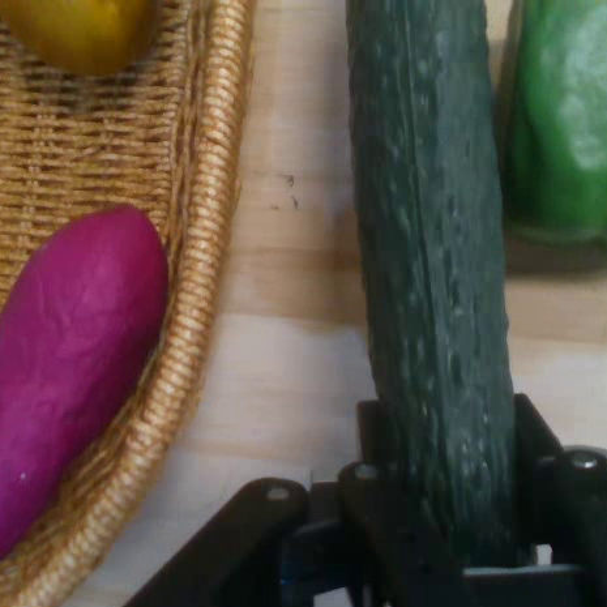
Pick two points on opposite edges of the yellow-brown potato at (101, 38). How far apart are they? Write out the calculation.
Actual size ≈ 4.3 cm
Opposite edges: (18, 38), (150, 38)
Apparent size = 150 - 18 = 132 px
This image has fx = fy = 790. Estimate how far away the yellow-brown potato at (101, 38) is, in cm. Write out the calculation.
Distance = focal length * actual size / apparent size = 790 * 4.3 / 132 = 25.7 cm
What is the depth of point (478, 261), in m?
0.156
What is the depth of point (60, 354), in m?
0.223
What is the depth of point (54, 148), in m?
0.283
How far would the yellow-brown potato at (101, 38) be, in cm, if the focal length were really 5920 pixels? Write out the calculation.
Distance = focal length * actual size / apparent size = 5920 * 4.3 / 132 = 192.8 cm
